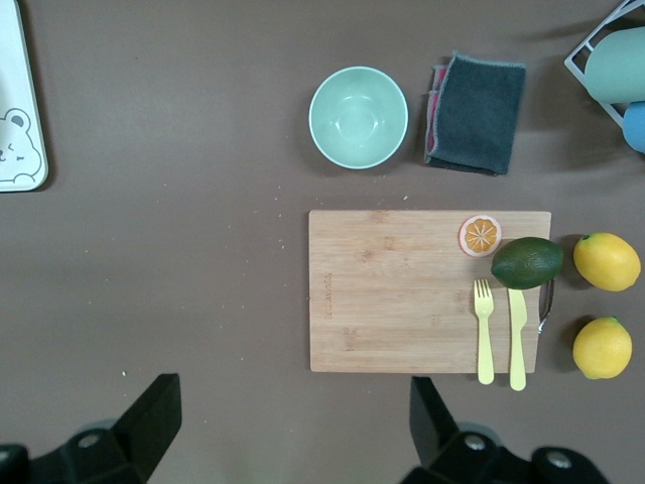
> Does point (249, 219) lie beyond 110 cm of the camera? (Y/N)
N
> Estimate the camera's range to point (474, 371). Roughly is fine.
57 cm
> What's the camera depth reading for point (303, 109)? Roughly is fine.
52 cm
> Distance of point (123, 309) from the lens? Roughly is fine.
58 cm
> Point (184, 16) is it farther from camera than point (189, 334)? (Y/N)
N
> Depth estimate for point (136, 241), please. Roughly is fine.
56 cm
